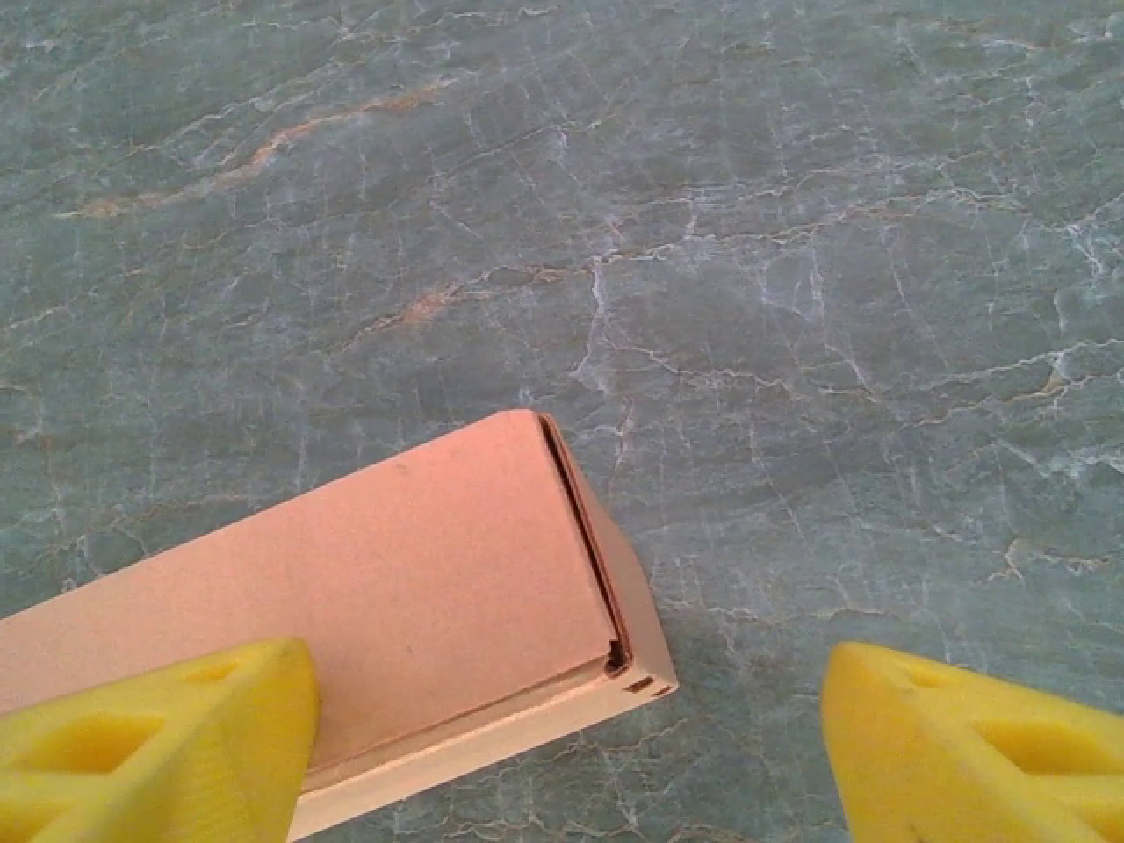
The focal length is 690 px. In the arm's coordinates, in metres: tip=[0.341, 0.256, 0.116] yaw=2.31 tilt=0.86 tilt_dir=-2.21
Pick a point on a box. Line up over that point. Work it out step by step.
Box: pixel (462, 589)
Where the gripper would land: (571, 674)
Offset right in the image ≈ -0.015 m
Offset up in the image ≈ 0.011 m
Image right, in the arm's axes = (cos(yaw), sin(yaw)) = (cos(2.31), sin(2.31)) = (-0.674, 0.739)
Image up, in the arm's axes = (-sin(yaw), cos(yaw)) = (-0.739, -0.674)
Move = offset right · image right + offset up · image up = -0.015 · (-0.674, 0.739) + 0.011 · (-0.739, -0.674) = (0.002, -0.018) m
Goal = tip + move = (0.341, 0.256) + (0.002, -0.018) = (0.343, 0.238) m
Length of the move = √(0.002² + (-0.018)²) = 0.018 m
Lined up already (within 0.02 m)? 0.018 < 0.02, so yes
